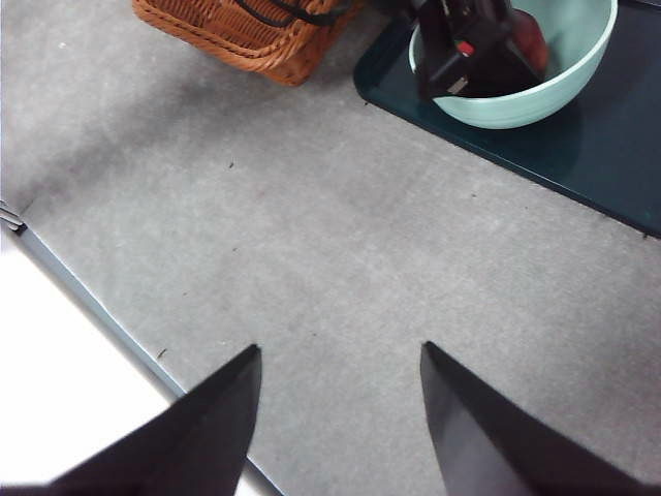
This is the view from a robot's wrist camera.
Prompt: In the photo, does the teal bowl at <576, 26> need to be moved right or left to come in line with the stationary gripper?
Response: Left.

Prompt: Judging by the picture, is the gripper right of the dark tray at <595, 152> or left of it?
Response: Left.

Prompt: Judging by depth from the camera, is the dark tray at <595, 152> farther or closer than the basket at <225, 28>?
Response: Closer.

